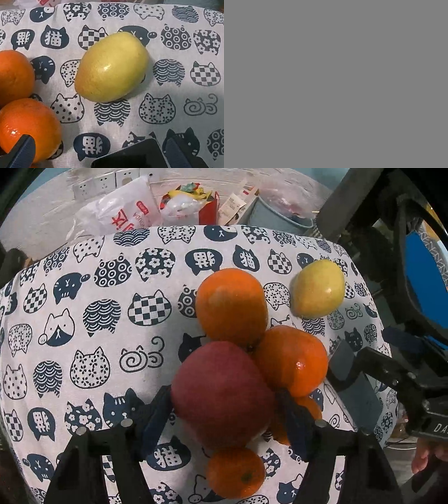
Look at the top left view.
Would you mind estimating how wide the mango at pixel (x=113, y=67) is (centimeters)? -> I'd estimate 7.8 centimeters.
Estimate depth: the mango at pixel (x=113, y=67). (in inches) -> That's 6.1 inches.
